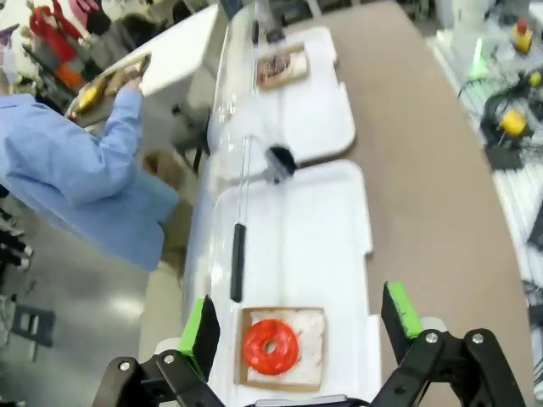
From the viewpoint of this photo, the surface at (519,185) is 53.8 cm away.
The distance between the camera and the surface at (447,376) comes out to 8.3 cm.
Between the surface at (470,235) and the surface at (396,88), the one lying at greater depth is the surface at (396,88).
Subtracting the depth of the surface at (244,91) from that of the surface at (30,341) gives 161.0 cm.
